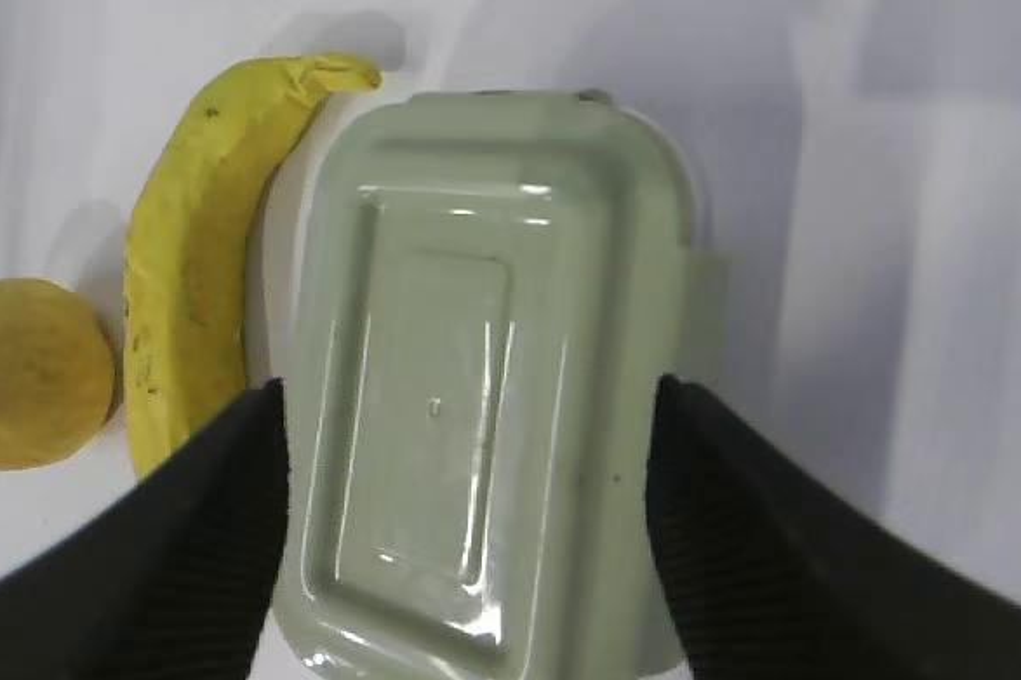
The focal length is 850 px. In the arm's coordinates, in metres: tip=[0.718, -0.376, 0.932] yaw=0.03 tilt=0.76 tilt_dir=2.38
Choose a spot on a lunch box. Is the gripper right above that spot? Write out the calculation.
Lunch box: pixel (486, 294)
Going straight down, the gripper lands at: (607, 410)
Error right in the image ≈ -0.028 m
Error up in the image ≈ 0.023 m
Image right, in the arm's axes = (cos(yaw), sin(yaw)) = (cos(0.03), sin(0.03)) = (1.000, 0.030)
Image up, in the arm's axes = (-sin(yaw), cos(yaw)) = (-0.030, 1.000)
Move = error right × image right + error up × image up = -0.028 × (1.000, 0.030) + 0.023 × (-0.030, 1.000) = (-0.029, 0.022) m
New position = tip + move = (0.718, -0.376) + (-0.029, 0.022) = (0.689, -0.354) m
Distance to move = √((-0.029)² + 0.022²) = 0.036 m
Lined up (within 0.02 m)? 0.036 ≥ 0.02, so no
